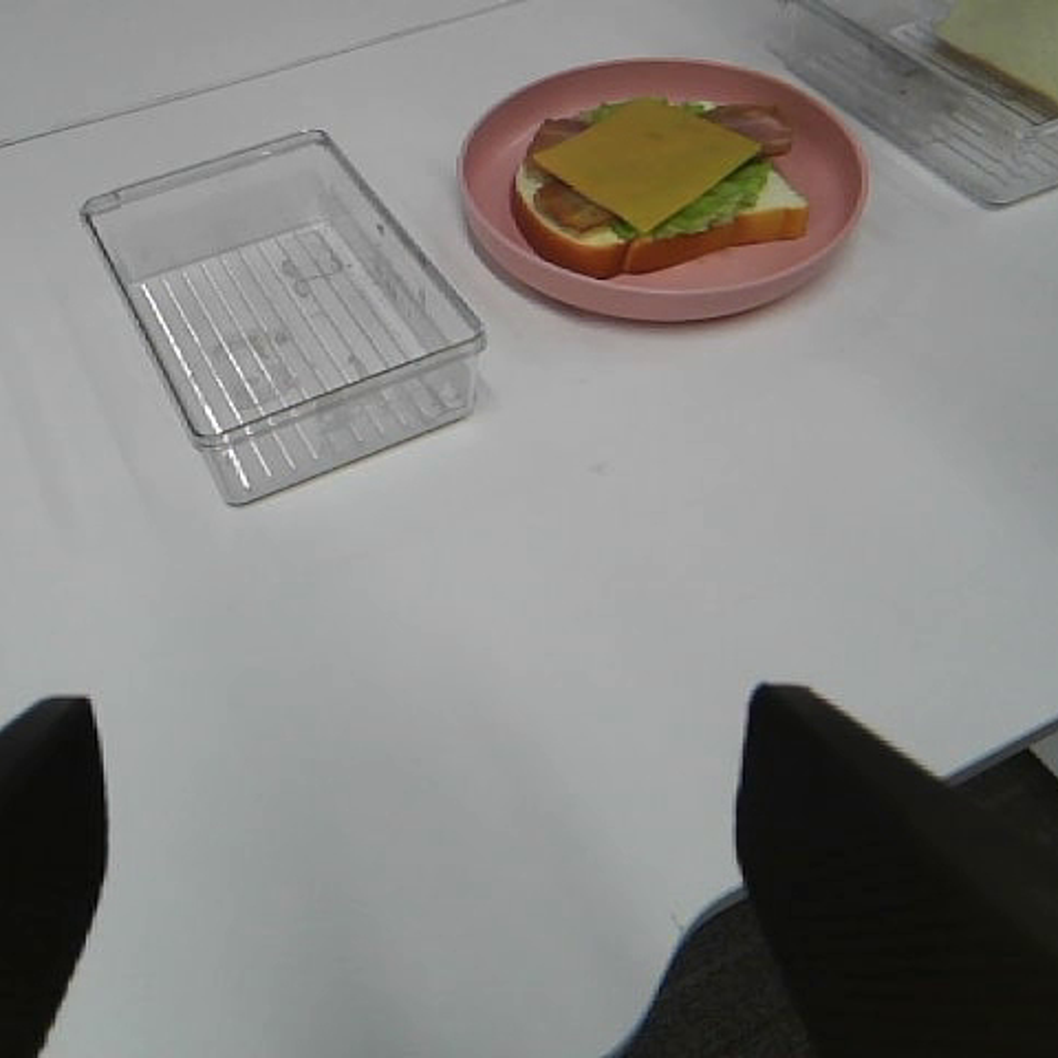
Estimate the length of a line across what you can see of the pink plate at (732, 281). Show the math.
True span ≈ 20.4 cm
Edge pixels: (463, 190), (867, 190)
Span in pixels = 867 − 463 = 404 px
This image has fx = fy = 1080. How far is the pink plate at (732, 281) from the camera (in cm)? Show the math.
Depth = focal length × true span ÷ span in pixels = 1080 × 20.4 ÷ 404 = 54.5 cm
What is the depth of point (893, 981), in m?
0.088
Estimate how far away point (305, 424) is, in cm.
46.1
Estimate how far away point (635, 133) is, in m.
0.581
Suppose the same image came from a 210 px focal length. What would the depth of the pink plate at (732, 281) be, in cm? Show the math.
Depth = focal length × true span ÷ span in pixels = 210 × 20.4 ÷ 404 = 10.6 cm
